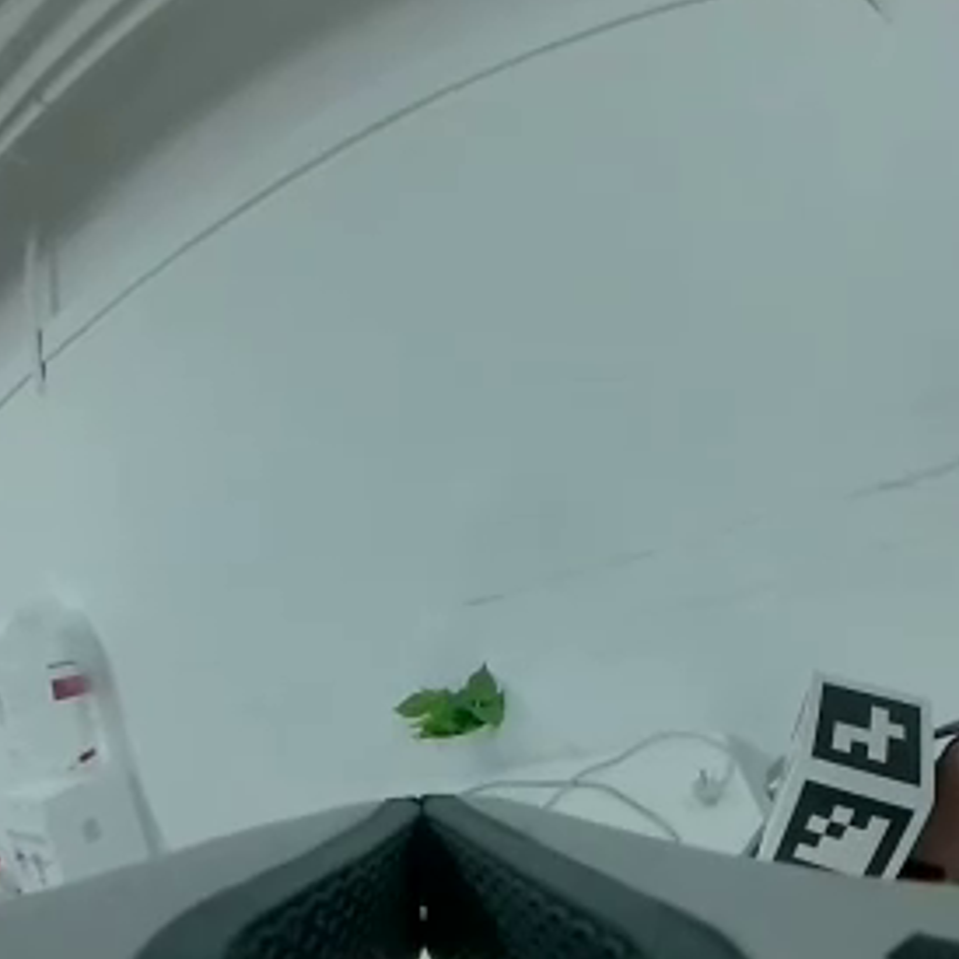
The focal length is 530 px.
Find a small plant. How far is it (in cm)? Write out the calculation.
Location: (442, 715)
Edge pixels: (414, 727), (502, 691)
Apparent size = √((502 − 414)² + (727 − 691)²) = 95 px
Actual size ≈ 17.0 cm
Distance from the camera = focal length × actual size / apparent size = 530 × 17.0 / 95 = 94.8 cm
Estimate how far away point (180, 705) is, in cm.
128.2
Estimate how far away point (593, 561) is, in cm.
89.5
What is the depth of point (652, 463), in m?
0.856
